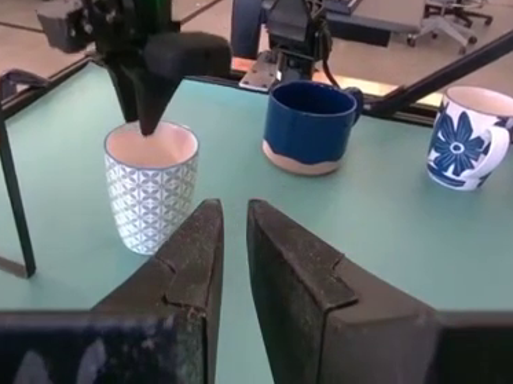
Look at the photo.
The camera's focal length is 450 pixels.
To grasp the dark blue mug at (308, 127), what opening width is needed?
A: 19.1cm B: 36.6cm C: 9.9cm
C
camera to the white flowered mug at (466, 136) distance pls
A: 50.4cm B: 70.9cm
A
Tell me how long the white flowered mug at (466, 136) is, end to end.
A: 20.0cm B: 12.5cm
B
